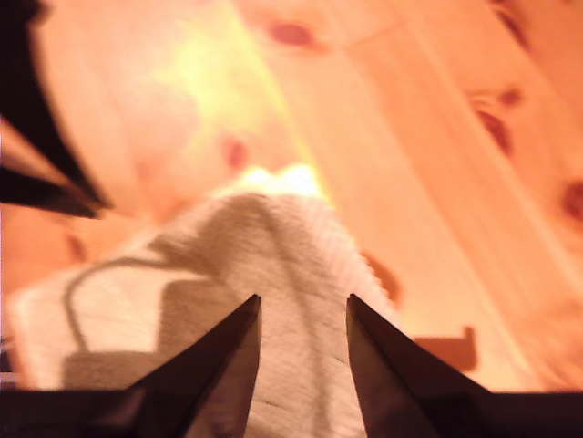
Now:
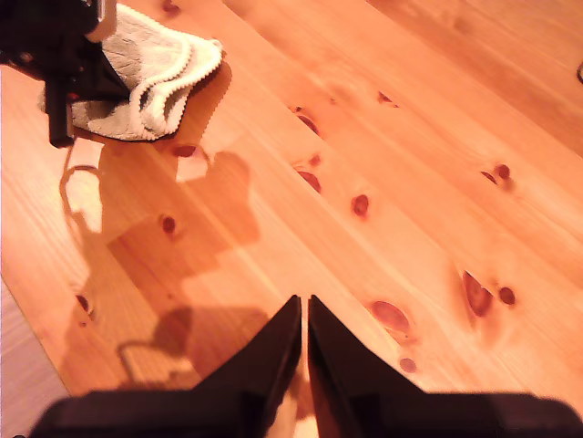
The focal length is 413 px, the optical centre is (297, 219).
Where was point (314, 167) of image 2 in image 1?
[508, 109]
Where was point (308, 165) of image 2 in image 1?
[497, 103]
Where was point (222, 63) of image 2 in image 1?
out of view
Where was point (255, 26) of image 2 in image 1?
out of view
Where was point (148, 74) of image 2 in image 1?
out of view
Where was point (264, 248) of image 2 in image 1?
[388, 235]
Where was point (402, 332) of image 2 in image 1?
out of view
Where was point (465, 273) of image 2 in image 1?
out of view
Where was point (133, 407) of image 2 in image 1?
on the gripper
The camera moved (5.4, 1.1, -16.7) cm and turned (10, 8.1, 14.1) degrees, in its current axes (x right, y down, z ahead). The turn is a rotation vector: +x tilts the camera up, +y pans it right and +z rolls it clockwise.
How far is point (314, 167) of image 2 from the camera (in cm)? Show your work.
In image 1: (508, 109)
Lens distortion: small
With the camera's turn undone = (508, 109) rotated by (-10, -8.1, -14.1) degrees = (412, 150)
Disparity in x = 412 - 314 = 98 px
Pixels from centre = 412 - 297 = 115 px
Depth = (focal length * move right - pixels from centre * move ahead) / disparity = (413 * 5.4 - 115 * (-16.7)) / 98 = (2230.2 - (-1920.5)) / 98 = 4150.7 / 98 = 42.4 cm
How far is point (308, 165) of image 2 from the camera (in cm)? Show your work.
In image 1: (497, 103)
Lens distortion: small
With the camera's turn undone = (497, 103) rotated by (-10, -8.1, -14.1) degrees = (401, 147)
Disparity in x = 401 - 308 = 93 px
Pixels from centre = 401 - 297 = 104 px
Depth = (focal length * move right - pixels from centre * move ahead) / disparity = (413 * 5.4 - 104 * (-16.7)) / 93 = (2230.2 - (-1736.8)) / 93 = 3967 / 93 = 42.7 cm
